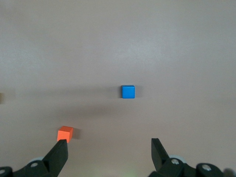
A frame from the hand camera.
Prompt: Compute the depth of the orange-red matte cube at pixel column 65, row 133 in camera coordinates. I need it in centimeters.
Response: 59.7 centimeters

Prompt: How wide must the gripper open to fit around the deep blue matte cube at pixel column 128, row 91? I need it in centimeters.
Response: 5.3 centimeters

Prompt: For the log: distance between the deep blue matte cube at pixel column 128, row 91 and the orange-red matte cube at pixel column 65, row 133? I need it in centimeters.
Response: 31.7 centimeters

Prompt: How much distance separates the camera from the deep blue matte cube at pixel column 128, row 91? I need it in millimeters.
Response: 571 millimeters

